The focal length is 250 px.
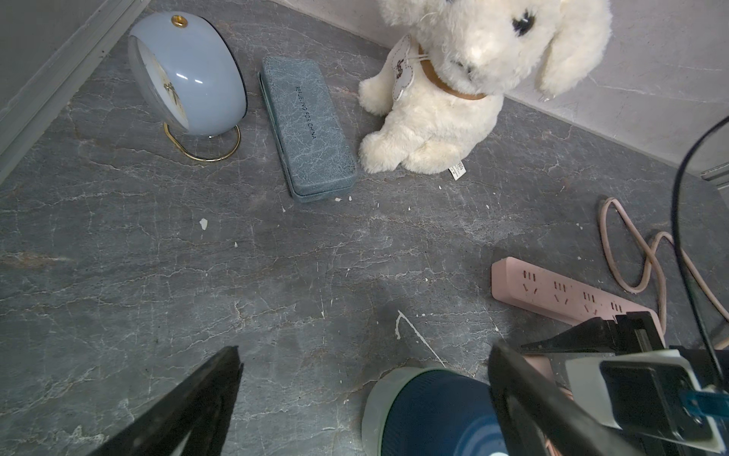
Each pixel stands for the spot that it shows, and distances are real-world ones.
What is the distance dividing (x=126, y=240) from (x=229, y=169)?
100 millimetres

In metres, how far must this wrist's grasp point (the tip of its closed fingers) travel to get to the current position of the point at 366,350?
0.152

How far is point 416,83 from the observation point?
0.235 meters

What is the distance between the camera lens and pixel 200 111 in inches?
7.98

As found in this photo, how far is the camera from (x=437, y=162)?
307mm

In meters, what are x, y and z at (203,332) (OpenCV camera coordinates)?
(-0.127, 0.086, 0.203)

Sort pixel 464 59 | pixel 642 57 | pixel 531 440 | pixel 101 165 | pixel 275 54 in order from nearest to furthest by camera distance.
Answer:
pixel 531 440 → pixel 464 59 → pixel 101 165 → pixel 275 54 → pixel 642 57

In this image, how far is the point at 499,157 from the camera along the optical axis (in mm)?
388

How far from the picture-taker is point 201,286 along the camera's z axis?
215 mm

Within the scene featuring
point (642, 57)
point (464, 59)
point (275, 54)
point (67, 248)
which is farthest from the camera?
point (642, 57)

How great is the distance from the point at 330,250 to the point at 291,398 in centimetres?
12.0

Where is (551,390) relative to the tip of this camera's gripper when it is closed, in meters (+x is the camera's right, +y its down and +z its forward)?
(0.052, -0.005, -0.024)

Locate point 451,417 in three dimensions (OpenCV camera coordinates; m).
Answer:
(0.046, 0.097, 0.132)

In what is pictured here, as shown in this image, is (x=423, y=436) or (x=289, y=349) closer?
(x=423, y=436)

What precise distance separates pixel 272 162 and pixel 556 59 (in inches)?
10.33

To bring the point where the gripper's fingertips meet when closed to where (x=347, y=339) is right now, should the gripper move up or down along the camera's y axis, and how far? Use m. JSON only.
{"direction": "down", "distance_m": 0.053}

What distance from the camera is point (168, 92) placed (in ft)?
0.662

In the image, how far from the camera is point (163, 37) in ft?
0.593

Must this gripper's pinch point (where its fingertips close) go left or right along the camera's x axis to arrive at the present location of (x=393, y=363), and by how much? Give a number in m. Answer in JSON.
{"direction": "right", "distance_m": 0.028}

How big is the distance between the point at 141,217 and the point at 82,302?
6.9 centimetres

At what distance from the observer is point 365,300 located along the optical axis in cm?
24.9

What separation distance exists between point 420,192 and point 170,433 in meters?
0.294

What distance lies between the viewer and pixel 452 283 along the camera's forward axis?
284 millimetres

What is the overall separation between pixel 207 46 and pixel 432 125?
0.661 ft

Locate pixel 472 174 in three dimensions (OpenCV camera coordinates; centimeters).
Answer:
(15.3, -5.6, 35.7)

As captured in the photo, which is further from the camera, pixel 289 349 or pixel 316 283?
pixel 316 283
